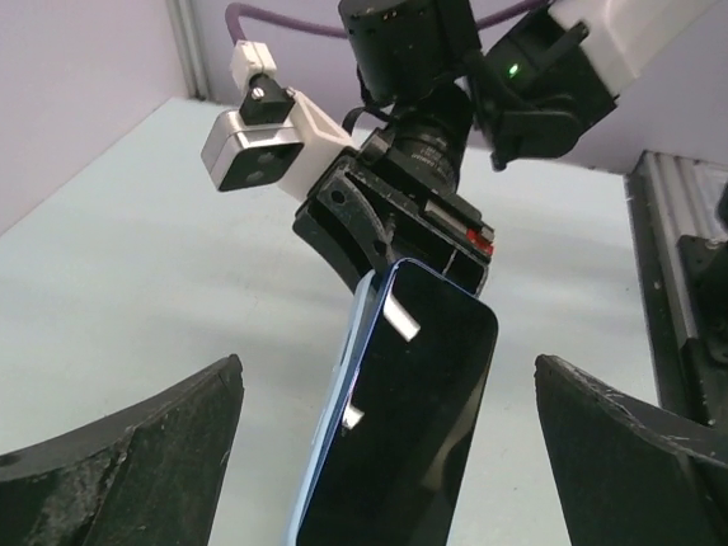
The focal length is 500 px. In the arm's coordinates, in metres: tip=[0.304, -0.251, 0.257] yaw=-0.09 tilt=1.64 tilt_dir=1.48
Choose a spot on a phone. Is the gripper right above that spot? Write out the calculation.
Phone: pixel (377, 498)
Spot straight below the gripper: (385, 480)
Offset right in the image ≈ -0.003 m
Offset up in the image ≈ -0.006 m
Image right, in the arm's axes = (cos(yaw), sin(yaw)) = (cos(-0.09), sin(-0.09)) = (0.996, -0.090)
Image up, in the arm's axes = (-sin(yaw), cos(yaw)) = (0.090, 0.996)
Move = offset right · image right + offset up · image up = -0.003 · (0.996, -0.090) + (-0.006) · (0.090, 0.996) = (-0.004, -0.006) m
New position = tip + move = (0.304, -0.251) + (-0.004, -0.006) = (0.300, -0.257) m
Length of the move = √((-0.004)² + (-0.006)²) = 0.007 m
Lined up (within 0.02 m)? 0.007 < 0.02, so yes
